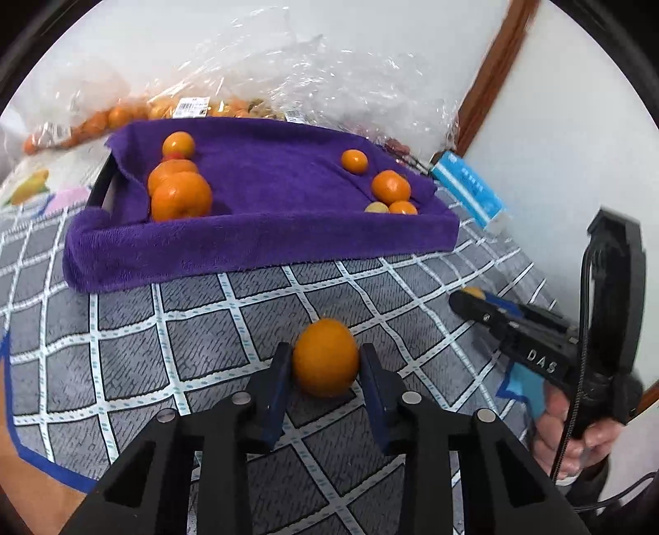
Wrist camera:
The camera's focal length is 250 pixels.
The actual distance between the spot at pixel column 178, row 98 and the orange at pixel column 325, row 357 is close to 41.0 cm.
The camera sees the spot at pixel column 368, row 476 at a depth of 9.3 cm.
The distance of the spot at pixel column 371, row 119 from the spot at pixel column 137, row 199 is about 36.1 cm.
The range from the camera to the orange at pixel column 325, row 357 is 10.4 cm.
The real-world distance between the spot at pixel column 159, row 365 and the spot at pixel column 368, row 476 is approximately 11.1 cm.
